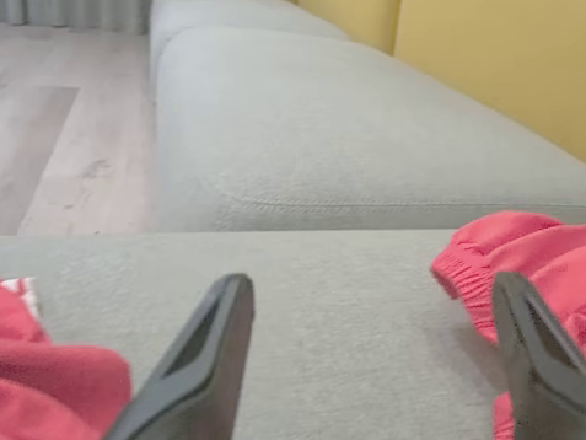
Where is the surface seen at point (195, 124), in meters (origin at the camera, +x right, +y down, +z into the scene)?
(-0.122, -0.122, 0.806)

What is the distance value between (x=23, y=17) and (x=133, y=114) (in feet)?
5.982

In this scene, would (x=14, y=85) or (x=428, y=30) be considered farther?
(x=14, y=85)

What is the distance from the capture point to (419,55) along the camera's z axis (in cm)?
148.0

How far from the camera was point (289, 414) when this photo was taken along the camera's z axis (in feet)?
0.819

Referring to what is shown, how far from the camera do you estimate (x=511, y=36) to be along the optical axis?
42.54 inches

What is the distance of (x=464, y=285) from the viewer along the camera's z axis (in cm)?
27.5

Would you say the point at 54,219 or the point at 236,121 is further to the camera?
the point at 54,219

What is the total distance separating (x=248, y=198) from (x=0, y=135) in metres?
1.358

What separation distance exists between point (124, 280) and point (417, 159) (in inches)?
16.55

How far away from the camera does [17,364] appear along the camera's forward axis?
0.210 m

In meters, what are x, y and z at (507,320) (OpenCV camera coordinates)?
(0.035, 0.016, 0.094)

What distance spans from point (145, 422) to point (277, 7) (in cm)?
221.0

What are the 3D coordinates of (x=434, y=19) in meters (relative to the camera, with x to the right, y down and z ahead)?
(0.336, -0.474, 1.405)

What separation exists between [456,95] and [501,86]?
11.0 centimetres

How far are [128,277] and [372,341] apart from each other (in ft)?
0.486

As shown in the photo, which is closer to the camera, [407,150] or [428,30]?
[407,150]

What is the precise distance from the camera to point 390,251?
41.5cm

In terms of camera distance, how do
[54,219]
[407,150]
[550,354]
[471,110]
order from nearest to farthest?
[550,354] → [407,150] → [471,110] → [54,219]

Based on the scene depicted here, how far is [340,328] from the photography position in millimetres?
311

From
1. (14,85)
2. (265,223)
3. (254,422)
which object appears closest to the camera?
(254,422)

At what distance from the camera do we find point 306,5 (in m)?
2.557

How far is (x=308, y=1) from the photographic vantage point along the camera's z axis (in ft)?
8.255
